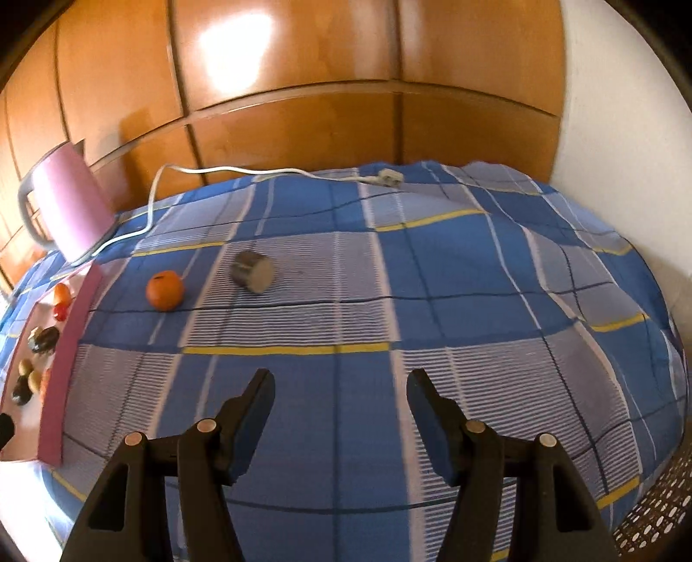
### I want to know how far the blue checked cloth at (433, 303) is from the dark cylinder at (253, 273).
Approximately 5.8 inches.

### Taking 20 inches as the threshold, is the blue checked cloth at (433, 303) beyond it from the camera? (yes/no)
no

### What distance separates the dark cylinder at (253, 273) from the camera?
Depth: 8.2 inches.

### What is the depth value of the spot at pixel (180, 149)?
The camera is 15.3 inches from the spot at pixel (180, 149).

### Based on this photo, what's the distance between the spot at pixel (381, 501) and the spot at pixel (387, 87)?
Approximately 20.5 inches.

### Say the depth of the spot at pixel (428, 236).
10.4 inches, roughly.

